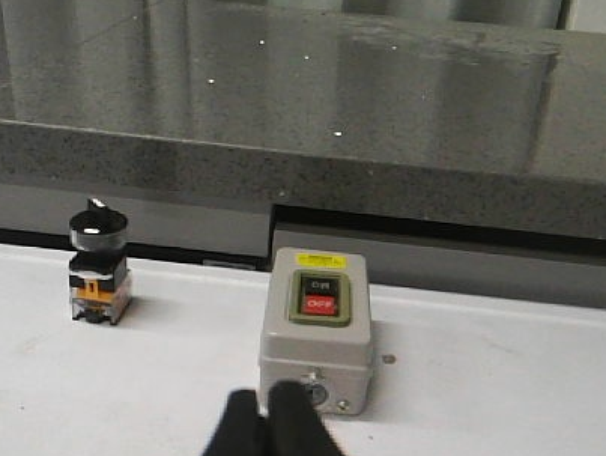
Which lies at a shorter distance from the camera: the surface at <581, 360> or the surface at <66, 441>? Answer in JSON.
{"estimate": "surface at <66, 441>"}
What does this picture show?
A grey box with ON and OFF buttons and a small black-knobbed rotary switch sit on a white surface in front of a dark speckled slab, with dark gripper tips at the bottom edge.
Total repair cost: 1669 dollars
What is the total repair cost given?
1669 dollars
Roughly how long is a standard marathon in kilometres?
A standard marathon is about 42.2 kilometres long.
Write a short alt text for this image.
Two electrical switches on a white surface beside a speckled stone-like slab.
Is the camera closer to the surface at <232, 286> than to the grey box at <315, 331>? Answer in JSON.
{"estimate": false}
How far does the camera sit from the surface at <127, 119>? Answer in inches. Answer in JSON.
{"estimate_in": 20.5}
